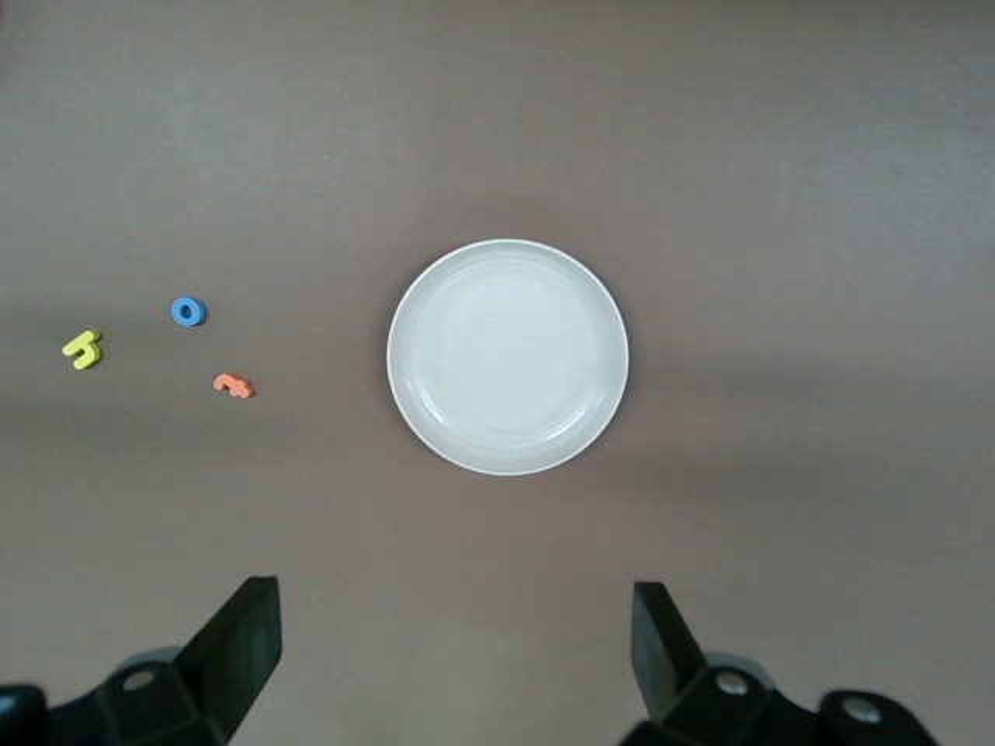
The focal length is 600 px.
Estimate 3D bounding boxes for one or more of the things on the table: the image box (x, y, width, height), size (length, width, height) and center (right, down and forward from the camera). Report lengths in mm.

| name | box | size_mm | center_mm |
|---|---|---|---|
| white plate | [387, 239, 241, 237] | [195, 194, 20] | [8, -10, 509] |

